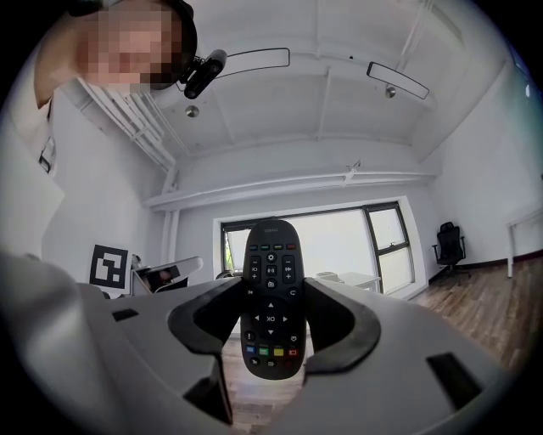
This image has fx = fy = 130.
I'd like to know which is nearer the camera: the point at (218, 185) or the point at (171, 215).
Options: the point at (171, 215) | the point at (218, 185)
the point at (218, 185)
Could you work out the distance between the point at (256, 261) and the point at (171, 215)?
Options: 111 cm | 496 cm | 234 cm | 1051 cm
234 cm
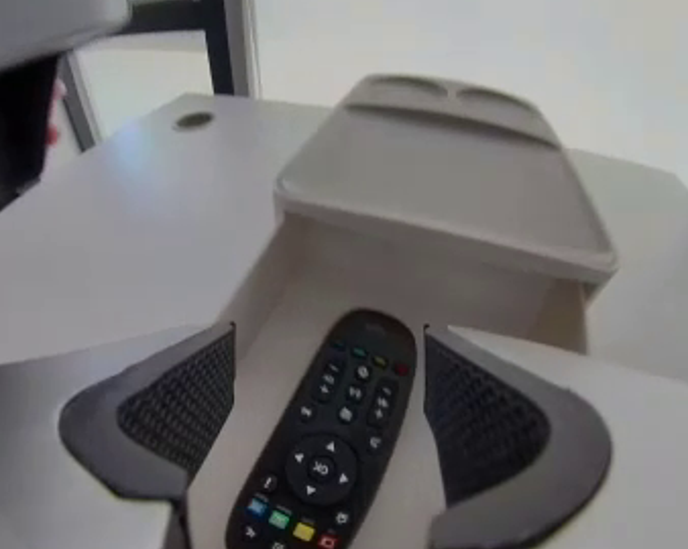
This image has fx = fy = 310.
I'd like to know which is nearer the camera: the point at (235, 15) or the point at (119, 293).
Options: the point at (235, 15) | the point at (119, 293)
the point at (119, 293)
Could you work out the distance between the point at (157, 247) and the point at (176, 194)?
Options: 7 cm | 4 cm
7 cm
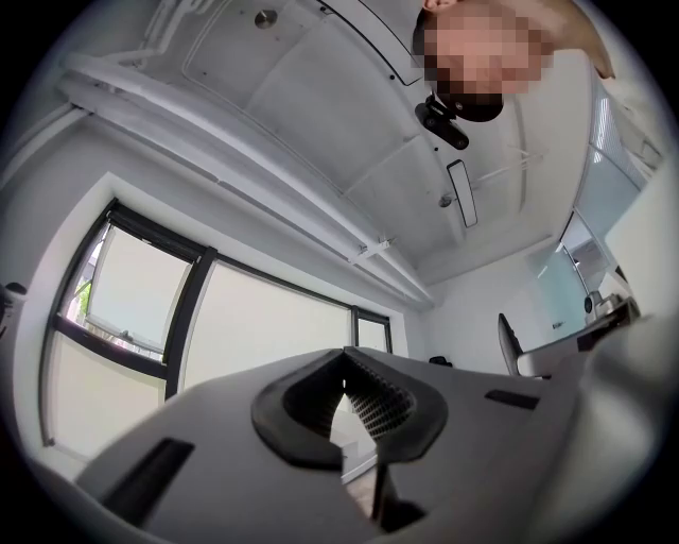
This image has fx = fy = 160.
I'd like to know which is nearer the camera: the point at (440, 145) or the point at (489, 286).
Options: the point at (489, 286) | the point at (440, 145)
the point at (440, 145)
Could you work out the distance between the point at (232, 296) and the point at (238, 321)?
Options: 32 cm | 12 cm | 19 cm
19 cm
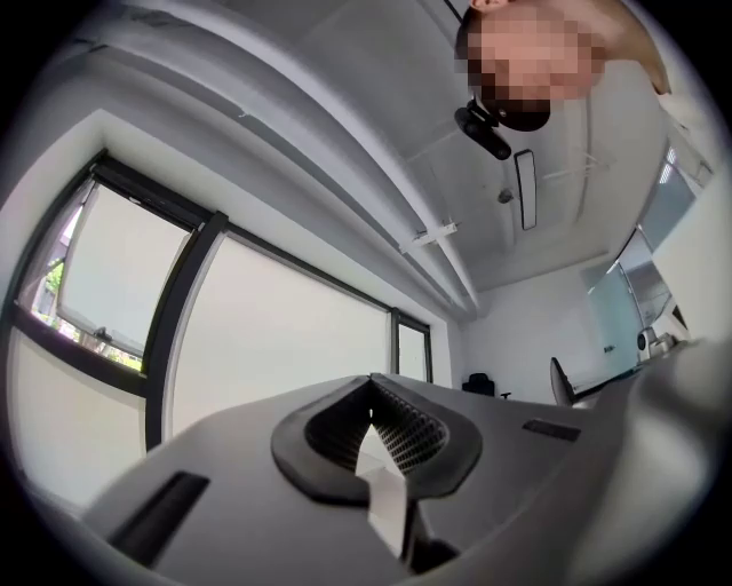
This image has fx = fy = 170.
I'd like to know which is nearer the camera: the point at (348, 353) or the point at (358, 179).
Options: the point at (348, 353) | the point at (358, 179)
the point at (358, 179)
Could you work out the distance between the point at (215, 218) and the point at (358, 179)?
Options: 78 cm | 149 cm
78 cm
